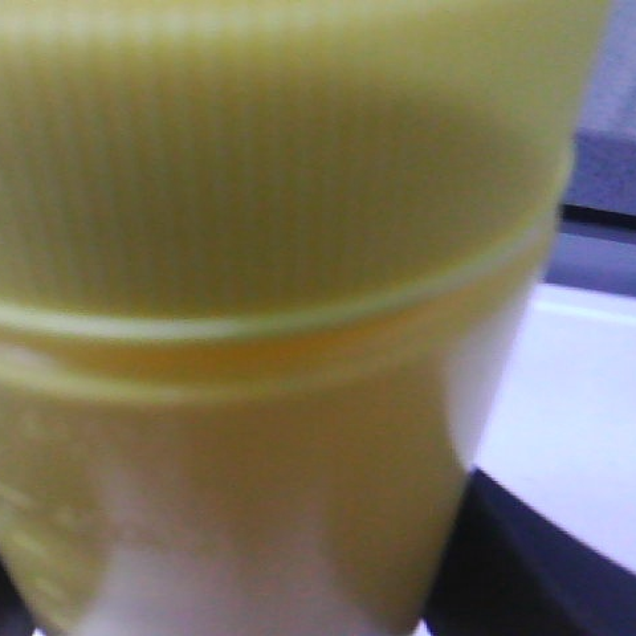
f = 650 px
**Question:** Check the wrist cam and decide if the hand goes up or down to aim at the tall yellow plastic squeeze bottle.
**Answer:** up

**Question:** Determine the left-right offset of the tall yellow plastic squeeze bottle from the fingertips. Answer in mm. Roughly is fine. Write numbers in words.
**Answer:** six millimetres left

